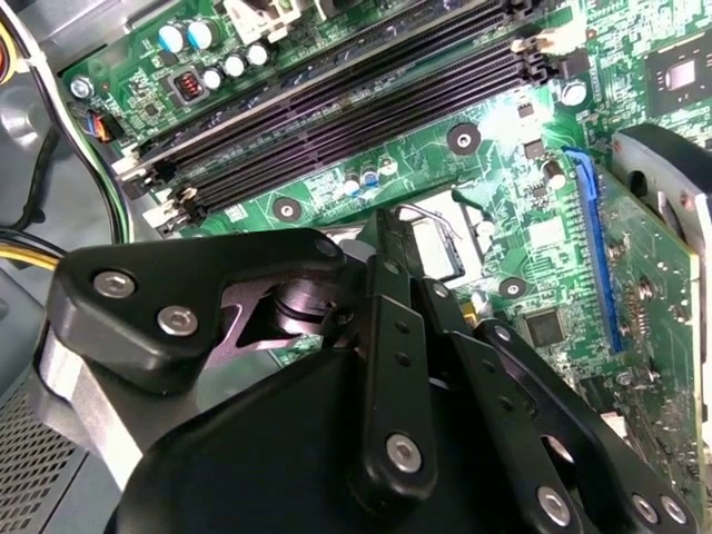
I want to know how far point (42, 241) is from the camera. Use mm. approx. 162 mm
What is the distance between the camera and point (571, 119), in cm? approx. 15.5 cm
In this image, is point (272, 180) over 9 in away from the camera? no
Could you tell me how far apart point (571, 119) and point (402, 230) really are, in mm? approx. 73 mm
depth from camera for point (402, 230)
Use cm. approx. 15.1 cm
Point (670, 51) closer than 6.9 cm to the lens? no
